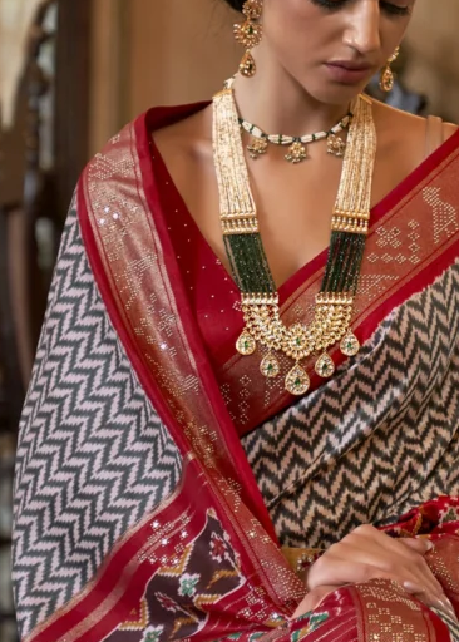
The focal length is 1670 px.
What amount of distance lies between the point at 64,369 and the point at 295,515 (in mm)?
359

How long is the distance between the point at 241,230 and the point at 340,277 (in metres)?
0.16

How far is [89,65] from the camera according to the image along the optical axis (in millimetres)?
8794

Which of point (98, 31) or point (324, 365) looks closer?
point (324, 365)

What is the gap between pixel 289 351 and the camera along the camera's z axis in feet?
6.91

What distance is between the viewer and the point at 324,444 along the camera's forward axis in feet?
6.84

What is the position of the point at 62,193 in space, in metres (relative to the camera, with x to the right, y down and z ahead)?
(-0.43, -0.32, 4.30)

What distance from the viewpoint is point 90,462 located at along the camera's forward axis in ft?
6.91

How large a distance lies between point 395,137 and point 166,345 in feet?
1.58

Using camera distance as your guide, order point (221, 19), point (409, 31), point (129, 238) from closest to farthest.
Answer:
point (129, 238) < point (221, 19) < point (409, 31)

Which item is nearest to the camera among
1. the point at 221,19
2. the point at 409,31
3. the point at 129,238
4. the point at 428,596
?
the point at 428,596

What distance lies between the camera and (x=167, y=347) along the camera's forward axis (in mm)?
2103

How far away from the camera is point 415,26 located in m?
8.21

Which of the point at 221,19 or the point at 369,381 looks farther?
the point at 221,19

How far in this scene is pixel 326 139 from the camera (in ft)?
7.56

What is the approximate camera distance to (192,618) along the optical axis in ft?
6.41

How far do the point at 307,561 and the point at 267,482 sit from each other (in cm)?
12

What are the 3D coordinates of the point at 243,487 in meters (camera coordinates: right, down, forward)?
(0.02, 0.20, 2.00)

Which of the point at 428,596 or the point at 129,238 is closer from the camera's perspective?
the point at 428,596

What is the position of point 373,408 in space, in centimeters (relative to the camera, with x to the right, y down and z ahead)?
(18, 11, 209)

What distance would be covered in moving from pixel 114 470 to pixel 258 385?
0.21 meters

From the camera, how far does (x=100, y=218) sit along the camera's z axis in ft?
7.24

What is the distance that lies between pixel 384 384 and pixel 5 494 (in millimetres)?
7696
